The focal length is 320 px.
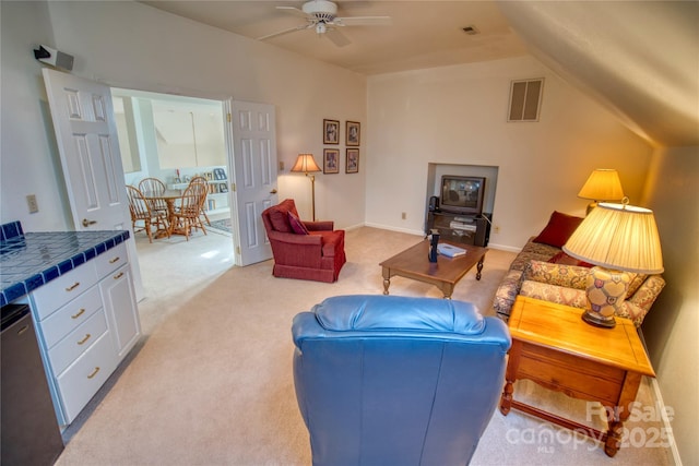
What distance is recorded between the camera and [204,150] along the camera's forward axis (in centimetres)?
770

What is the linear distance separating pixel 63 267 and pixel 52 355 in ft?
1.44

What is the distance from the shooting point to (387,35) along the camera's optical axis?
3.53 m

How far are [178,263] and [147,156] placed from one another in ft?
11.6

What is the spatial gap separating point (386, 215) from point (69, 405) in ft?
16.6

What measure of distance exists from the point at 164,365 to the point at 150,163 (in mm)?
5671

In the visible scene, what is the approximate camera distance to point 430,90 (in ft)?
16.7

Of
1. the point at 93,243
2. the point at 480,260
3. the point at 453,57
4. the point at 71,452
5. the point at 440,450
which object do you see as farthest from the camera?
the point at 453,57

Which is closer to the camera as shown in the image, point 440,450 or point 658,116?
point 440,450

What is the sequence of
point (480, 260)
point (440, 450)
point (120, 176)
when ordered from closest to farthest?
point (440, 450)
point (120, 176)
point (480, 260)

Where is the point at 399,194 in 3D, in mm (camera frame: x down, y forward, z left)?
(-705, 5820, -917)

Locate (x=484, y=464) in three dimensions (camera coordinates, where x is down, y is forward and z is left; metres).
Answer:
(1.16, 1.58, -0.67)

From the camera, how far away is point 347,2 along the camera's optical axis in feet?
9.05

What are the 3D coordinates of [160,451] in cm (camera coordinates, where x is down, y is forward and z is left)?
(112, 161, 97)

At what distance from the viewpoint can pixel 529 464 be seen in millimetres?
1582

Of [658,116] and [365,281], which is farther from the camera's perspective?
[365,281]

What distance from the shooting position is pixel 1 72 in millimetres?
1999

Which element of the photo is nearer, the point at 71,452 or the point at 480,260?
the point at 71,452

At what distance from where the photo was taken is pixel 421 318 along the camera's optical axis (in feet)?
3.17

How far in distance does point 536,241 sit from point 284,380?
3371 mm

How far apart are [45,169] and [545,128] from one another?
5385 millimetres

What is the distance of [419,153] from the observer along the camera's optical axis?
17.8ft

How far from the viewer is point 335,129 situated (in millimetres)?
5203
